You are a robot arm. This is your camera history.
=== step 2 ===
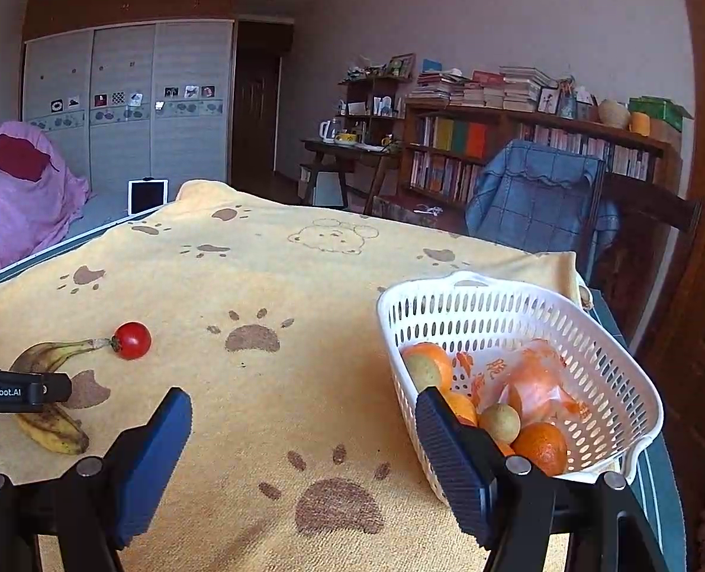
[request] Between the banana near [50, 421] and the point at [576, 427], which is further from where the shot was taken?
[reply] The point at [576, 427]
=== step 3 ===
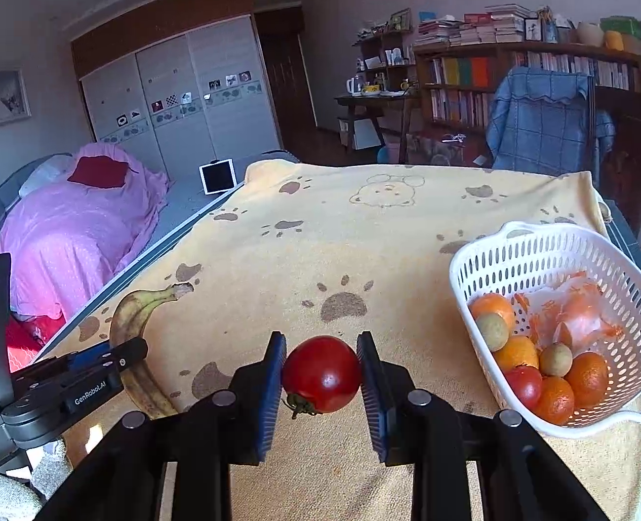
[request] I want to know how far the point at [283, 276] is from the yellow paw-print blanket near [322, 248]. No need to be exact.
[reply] Around 58 mm
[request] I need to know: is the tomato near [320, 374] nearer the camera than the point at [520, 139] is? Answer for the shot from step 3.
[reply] Yes
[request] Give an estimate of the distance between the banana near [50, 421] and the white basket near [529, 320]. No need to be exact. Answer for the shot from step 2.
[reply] Around 335 mm
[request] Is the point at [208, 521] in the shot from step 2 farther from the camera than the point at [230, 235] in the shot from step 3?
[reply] No
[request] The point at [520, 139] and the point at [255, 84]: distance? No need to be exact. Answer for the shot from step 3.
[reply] Around 3204 mm
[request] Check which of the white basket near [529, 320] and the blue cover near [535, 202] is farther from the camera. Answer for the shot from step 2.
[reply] The blue cover
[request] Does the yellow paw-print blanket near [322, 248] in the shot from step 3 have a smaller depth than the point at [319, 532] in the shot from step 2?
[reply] No
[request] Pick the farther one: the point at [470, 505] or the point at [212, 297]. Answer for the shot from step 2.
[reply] The point at [212, 297]
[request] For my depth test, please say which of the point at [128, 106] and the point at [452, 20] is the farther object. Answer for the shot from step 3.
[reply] The point at [128, 106]
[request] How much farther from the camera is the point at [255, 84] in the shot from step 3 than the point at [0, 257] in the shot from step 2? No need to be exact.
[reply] 2427 mm
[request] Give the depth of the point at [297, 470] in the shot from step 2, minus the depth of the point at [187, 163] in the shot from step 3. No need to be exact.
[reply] -3280 mm
